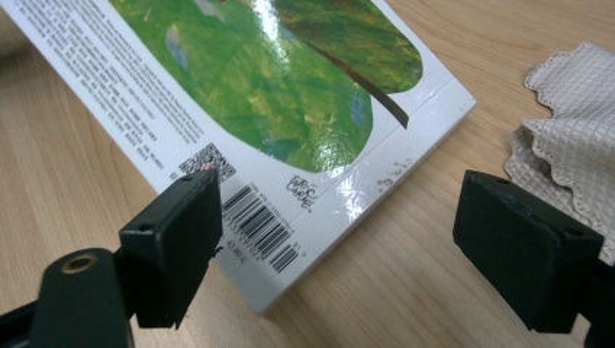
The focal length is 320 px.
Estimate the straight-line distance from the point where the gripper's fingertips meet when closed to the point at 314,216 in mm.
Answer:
12

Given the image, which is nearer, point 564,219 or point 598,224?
point 564,219

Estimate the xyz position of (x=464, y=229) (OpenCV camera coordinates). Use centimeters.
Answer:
(4.3, 1.5, 8.5)

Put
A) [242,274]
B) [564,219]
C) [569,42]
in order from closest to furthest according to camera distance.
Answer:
[564,219] < [242,274] < [569,42]

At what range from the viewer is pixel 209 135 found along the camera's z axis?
119mm

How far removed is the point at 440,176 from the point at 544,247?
3.29 inches

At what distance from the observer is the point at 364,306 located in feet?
0.373

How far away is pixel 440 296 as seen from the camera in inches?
4.47

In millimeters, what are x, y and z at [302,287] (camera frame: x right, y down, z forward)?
(-2, 43, 119)

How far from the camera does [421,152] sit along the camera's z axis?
5.02 inches

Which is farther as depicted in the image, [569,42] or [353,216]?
[569,42]

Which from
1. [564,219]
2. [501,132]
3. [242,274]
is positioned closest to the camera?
[564,219]

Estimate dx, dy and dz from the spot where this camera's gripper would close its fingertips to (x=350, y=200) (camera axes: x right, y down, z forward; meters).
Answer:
(0.007, 0.004, 0.006)

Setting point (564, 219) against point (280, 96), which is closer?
point (564, 219)

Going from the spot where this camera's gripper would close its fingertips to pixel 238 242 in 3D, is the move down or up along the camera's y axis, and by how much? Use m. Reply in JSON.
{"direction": "down", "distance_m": 0.018}

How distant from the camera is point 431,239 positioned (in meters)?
0.126

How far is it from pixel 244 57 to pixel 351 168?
0.203 feet

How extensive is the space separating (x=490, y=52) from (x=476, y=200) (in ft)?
0.488

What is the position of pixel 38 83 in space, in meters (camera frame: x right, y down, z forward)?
(-0.179, -0.060, 0.208)

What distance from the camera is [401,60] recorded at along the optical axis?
13.7 centimetres

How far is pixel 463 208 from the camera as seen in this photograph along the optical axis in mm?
85

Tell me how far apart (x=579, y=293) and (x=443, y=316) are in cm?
5.7

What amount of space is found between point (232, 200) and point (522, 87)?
163mm

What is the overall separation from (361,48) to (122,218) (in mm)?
131

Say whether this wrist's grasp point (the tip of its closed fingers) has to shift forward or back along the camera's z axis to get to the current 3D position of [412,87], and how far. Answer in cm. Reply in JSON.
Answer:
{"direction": "forward", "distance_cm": 2.2}

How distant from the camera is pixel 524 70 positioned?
176 mm

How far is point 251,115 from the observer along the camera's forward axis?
12.2cm
